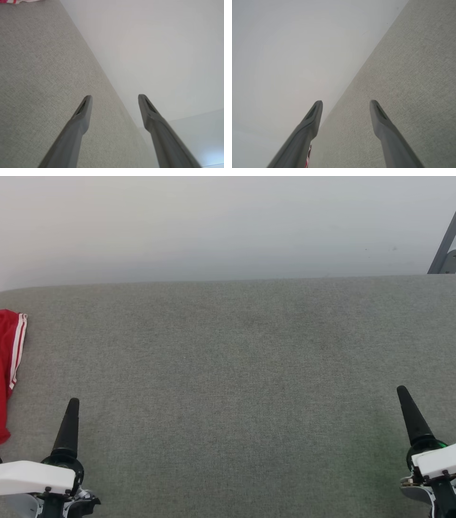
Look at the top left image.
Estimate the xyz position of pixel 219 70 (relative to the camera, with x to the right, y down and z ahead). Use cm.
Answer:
(56.3, -7.1, 56.5)

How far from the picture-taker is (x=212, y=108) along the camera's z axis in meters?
0.71

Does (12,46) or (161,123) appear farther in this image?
(12,46)

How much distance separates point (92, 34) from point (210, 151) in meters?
1.34

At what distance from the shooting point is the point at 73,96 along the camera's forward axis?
0.780 ft

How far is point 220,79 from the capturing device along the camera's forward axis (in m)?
0.60

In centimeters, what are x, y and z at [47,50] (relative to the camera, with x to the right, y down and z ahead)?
(-12.2, -6.3, 21.9)

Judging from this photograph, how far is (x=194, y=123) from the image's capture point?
0.80m

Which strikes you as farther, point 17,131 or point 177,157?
point 17,131

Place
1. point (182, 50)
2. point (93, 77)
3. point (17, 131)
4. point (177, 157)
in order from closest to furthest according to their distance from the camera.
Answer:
point (177, 157)
point (17, 131)
point (93, 77)
point (182, 50)

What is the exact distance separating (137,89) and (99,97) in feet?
1.32

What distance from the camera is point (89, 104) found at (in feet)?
0.32

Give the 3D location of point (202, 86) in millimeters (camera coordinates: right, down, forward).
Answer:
(515, 16, 629)

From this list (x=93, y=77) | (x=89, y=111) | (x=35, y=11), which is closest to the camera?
(x=89, y=111)

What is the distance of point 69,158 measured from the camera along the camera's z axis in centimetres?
6.0

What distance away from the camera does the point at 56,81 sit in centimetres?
21.3

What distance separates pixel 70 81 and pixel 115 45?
0.36 metres

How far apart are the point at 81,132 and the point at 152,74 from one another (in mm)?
593

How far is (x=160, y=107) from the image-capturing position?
0.75 m

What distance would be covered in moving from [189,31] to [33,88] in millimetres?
594

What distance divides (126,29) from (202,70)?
1.473ft

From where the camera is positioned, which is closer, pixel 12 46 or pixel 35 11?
pixel 12 46

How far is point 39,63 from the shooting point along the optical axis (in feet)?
0.64
